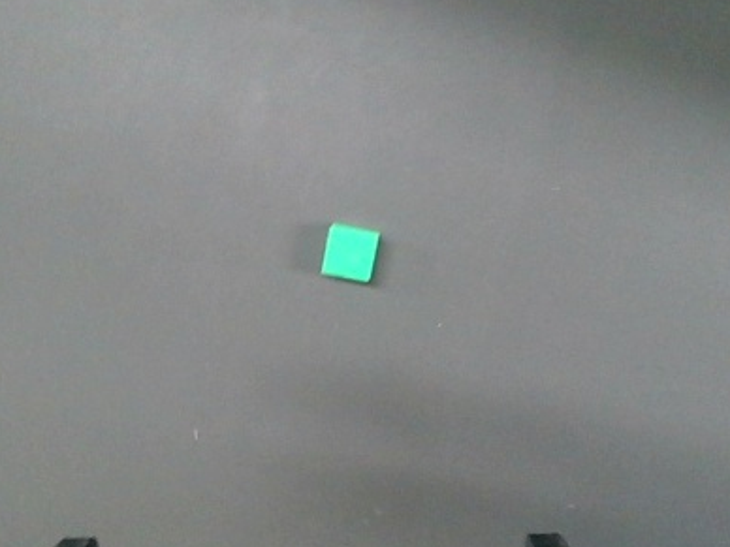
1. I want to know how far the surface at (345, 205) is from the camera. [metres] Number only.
0.559
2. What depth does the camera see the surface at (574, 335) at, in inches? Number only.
22.5
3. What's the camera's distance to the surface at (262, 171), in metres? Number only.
0.555
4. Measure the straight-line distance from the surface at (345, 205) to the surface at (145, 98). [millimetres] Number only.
168
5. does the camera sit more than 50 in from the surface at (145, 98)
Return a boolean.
False
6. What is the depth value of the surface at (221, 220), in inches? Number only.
22.0
